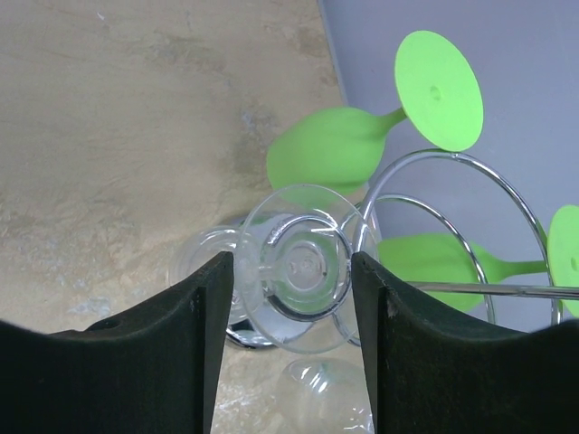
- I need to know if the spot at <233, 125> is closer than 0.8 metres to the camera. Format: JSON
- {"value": true}
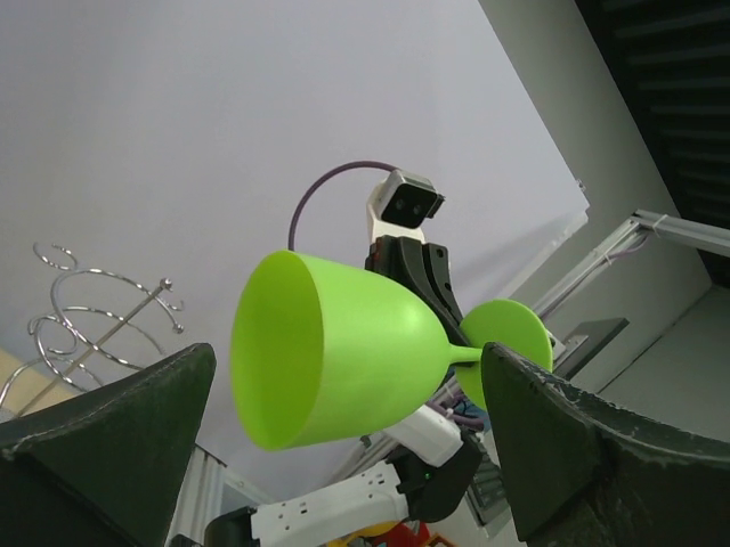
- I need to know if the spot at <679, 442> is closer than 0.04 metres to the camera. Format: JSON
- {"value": false}
